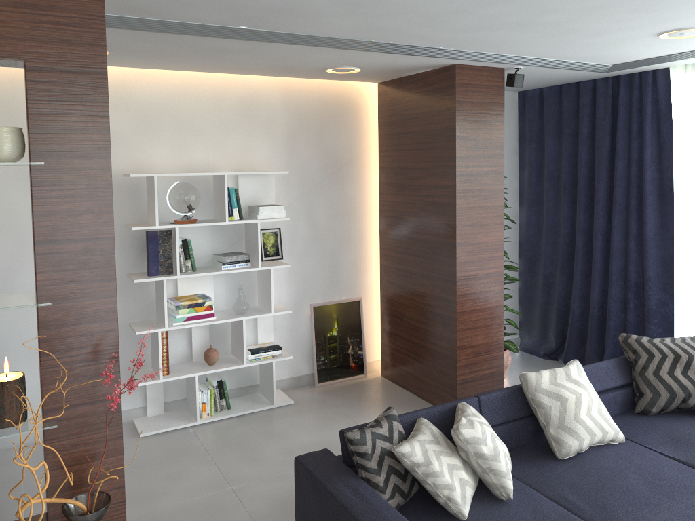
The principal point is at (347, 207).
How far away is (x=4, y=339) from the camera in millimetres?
3972

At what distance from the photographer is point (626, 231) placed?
492 centimetres

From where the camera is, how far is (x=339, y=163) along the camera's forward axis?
5107mm

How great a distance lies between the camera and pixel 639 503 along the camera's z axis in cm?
269

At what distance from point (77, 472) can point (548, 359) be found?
4.96 m

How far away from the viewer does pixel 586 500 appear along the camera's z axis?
2.74 metres

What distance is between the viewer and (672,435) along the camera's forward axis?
3.34m

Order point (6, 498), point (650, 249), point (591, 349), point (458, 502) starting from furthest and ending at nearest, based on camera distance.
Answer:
1. point (591, 349)
2. point (650, 249)
3. point (6, 498)
4. point (458, 502)

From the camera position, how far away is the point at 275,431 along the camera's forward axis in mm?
4198

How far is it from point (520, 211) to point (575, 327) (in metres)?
1.23

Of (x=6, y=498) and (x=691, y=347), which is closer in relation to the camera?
(x=6, y=498)

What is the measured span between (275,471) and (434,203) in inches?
83.9

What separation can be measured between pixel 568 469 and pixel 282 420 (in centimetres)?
212

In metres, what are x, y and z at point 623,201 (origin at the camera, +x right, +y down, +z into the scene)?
(2.27, -0.04, 4.93)

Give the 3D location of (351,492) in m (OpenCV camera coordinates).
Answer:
(0.02, 1.18, 2.47)

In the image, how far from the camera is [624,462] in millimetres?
3043

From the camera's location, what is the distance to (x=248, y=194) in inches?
185

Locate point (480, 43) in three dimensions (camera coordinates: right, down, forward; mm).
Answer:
(780, -956, 3508)

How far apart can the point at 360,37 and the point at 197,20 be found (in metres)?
0.91

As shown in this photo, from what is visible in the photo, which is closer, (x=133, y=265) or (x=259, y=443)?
(x=259, y=443)

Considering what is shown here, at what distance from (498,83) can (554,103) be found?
1356 millimetres

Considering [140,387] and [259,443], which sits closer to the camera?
[259,443]

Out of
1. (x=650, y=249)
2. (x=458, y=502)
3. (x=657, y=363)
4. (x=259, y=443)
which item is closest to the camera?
(x=458, y=502)
